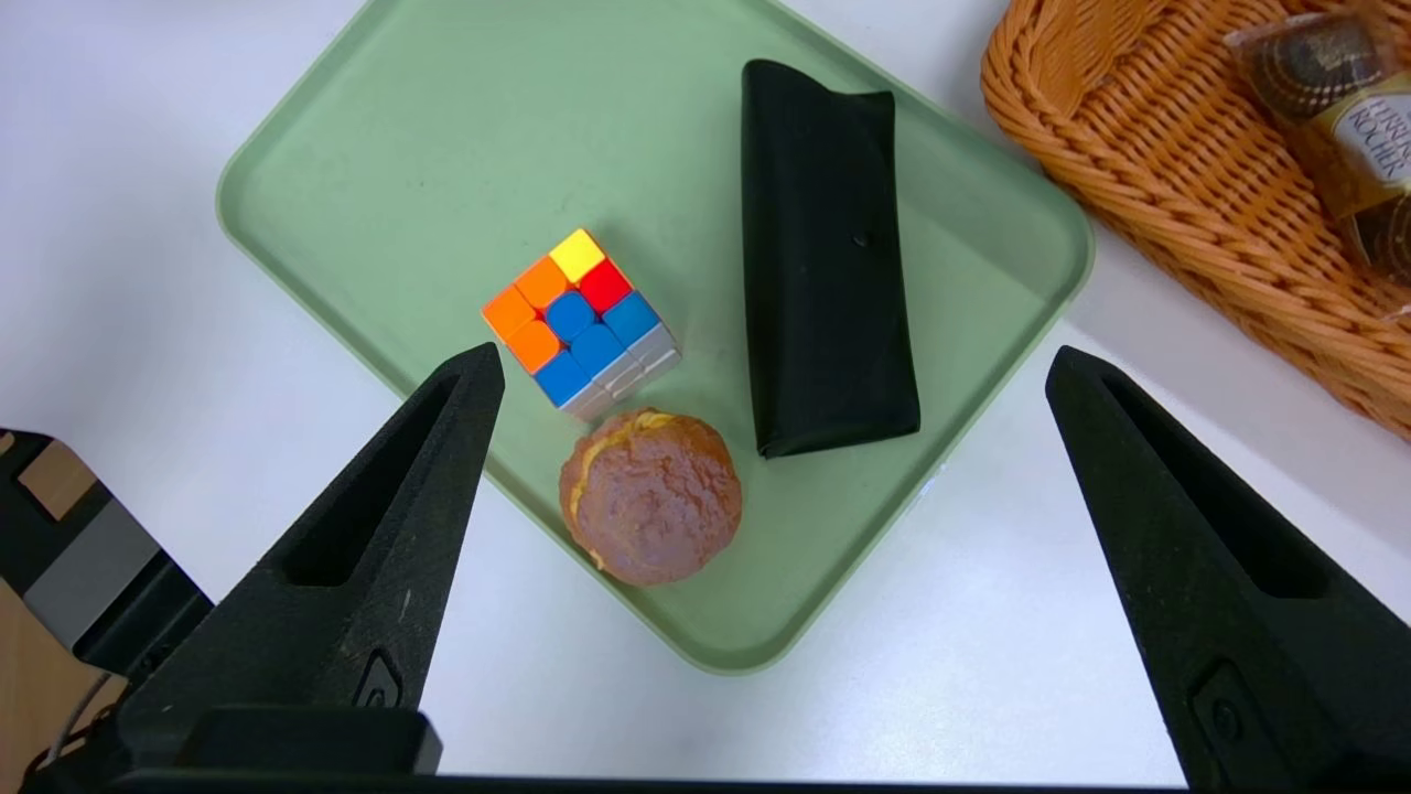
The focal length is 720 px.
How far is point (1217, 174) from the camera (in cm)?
31.3
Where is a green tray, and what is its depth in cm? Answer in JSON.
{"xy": [487, 125], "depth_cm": 37.4}
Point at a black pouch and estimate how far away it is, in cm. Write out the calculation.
Pixel: (825, 293)
Edge pixels: (808, 77), (839, 445)
Apparent size = sqrt((839 - 808)^2 + (445 - 77)^2) = 369 px
True size ≈ 16.4 cm
Distance from the camera = focal length * true size / apparent size = 720 * 16.4 / 369 = 32.0 cm
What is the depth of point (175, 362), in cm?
37.7
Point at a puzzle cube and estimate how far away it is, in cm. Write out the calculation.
Pixel: (580, 329)
Edge pixels: (531, 374), (635, 289)
Apparent size = sqrt((635 - 531)^2 + (374 - 289)^2) = 134 px
True size ≈ 5.5 cm
Distance from the camera = focal length * true size / apparent size = 720 * 5.5 / 134 = 29.6 cm
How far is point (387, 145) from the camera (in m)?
0.380
